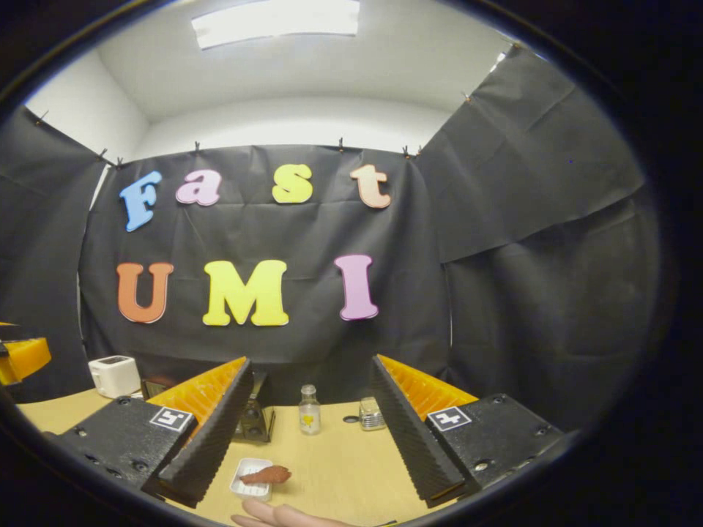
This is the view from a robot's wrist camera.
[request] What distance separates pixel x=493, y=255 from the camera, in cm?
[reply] 80.2 centimetres
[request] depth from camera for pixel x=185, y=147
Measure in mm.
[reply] 963 millimetres
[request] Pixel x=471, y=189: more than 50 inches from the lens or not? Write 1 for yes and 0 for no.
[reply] 0
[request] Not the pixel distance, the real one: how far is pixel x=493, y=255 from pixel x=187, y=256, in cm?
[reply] 127.6 centimetres
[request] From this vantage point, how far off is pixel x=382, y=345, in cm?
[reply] 97.1 centimetres
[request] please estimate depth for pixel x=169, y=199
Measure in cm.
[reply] 88.0 centimetres
